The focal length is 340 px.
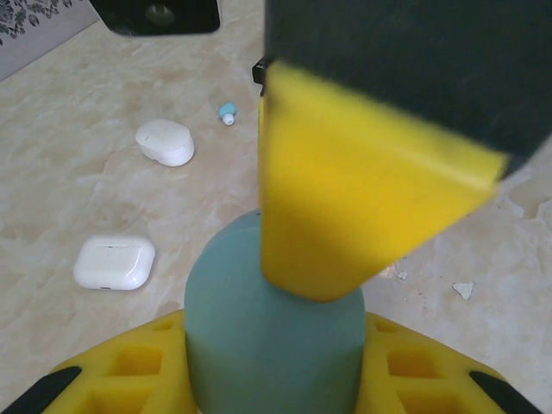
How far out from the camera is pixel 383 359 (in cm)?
6.3

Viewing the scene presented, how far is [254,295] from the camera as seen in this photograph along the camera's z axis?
65 millimetres

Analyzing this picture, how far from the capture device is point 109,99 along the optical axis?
0.415 m

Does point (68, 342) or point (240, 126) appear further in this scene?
point (240, 126)

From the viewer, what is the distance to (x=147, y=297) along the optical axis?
0.851ft

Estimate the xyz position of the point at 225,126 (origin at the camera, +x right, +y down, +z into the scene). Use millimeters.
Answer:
(-48, -91, 368)

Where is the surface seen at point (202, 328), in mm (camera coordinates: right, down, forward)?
(-14, 24, 68)

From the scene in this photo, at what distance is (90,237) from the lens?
0.899 feet

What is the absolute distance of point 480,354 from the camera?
21.7cm

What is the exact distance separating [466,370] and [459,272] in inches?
8.63

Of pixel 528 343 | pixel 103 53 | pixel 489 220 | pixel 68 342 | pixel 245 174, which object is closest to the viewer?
pixel 528 343

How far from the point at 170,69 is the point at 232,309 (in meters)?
0.445

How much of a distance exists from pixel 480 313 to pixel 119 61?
0.507 metres

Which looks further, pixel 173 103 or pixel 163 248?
pixel 173 103

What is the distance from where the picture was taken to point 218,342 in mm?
67

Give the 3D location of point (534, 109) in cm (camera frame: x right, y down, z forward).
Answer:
(2.7, -1.0, 3.4)

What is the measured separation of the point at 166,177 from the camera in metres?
0.332

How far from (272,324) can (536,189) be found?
12.61 inches

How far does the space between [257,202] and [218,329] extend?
23.9 centimetres

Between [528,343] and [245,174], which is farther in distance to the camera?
[245,174]

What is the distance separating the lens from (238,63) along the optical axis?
17.23 inches

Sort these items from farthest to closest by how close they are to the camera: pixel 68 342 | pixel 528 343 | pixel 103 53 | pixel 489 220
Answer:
pixel 103 53 → pixel 489 220 → pixel 68 342 → pixel 528 343

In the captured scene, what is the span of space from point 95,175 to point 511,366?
0.378 meters
